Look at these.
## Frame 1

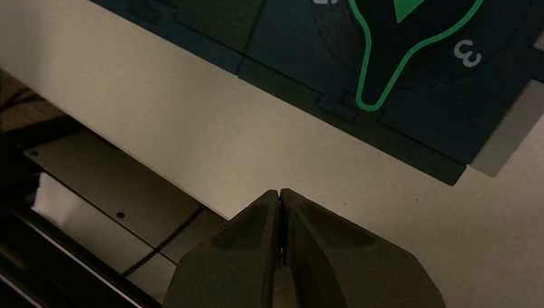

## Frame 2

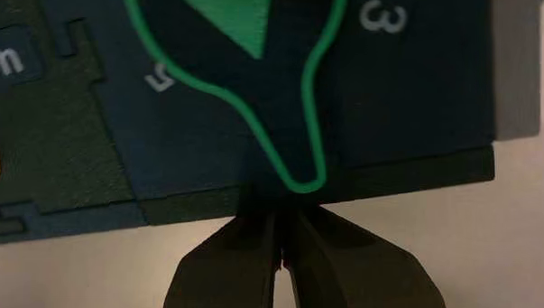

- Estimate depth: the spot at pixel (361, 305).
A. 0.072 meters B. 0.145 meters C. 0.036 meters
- A. 0.072 meters
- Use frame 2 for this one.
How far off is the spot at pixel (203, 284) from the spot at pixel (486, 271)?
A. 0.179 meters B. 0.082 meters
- A. 0.179 meters
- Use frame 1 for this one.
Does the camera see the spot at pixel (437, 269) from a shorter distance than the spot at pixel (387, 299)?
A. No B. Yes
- A. No
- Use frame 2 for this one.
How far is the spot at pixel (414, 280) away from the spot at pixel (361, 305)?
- 0.012 meters.
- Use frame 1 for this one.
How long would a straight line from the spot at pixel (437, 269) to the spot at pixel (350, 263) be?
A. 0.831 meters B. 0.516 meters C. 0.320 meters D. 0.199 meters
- D. 0.199 meters
